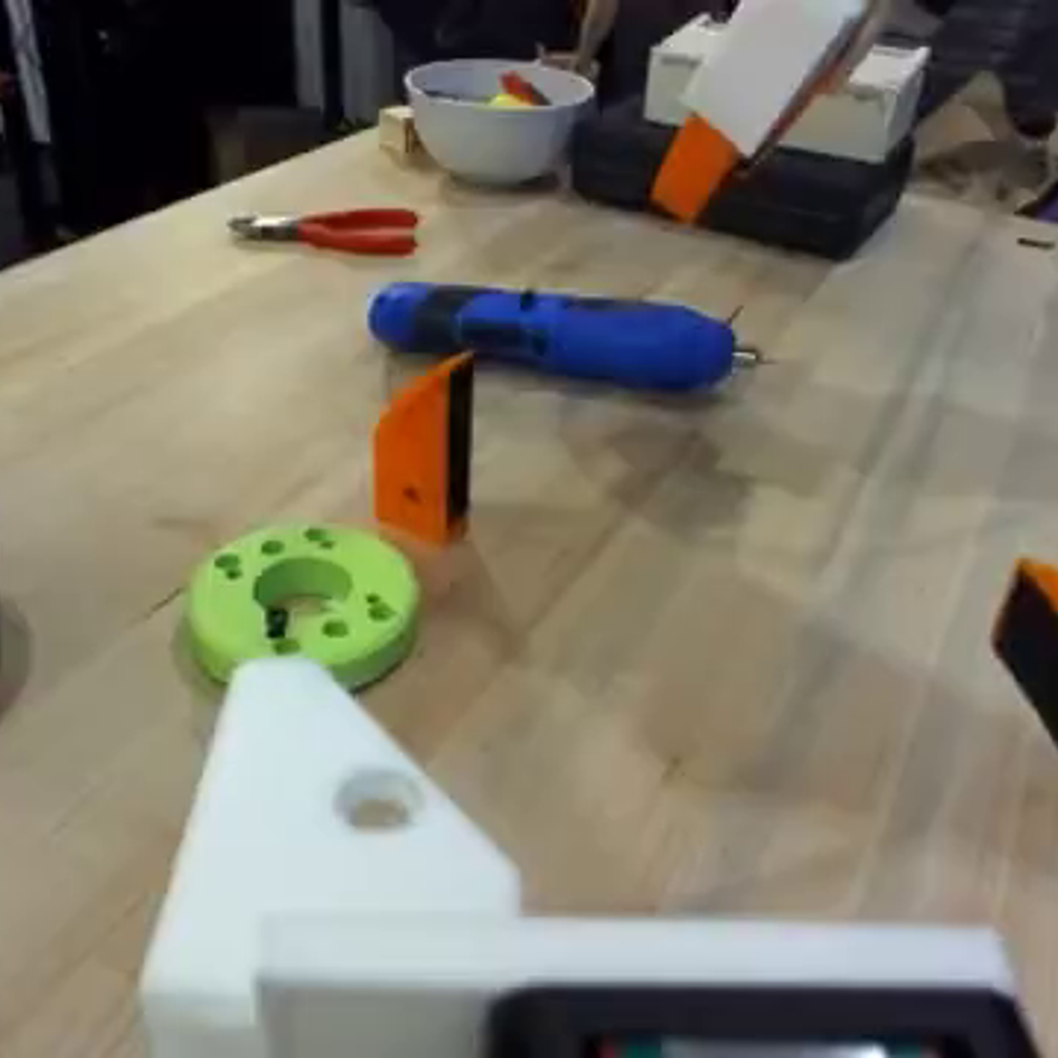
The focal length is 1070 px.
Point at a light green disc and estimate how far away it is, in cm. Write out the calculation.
Pixel: (321, 574)
Opposite edges: (189, 606), (418, 606)
Size in the image = 418 - 189 = 229 px
Actual size ≈ 8.6 cm
Depth = focal length × actual size / size in the image = 1070 × 8.6 / 229 = 40.2 cm
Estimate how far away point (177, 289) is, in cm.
67.7
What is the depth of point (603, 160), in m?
0.822
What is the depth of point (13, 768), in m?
0.361
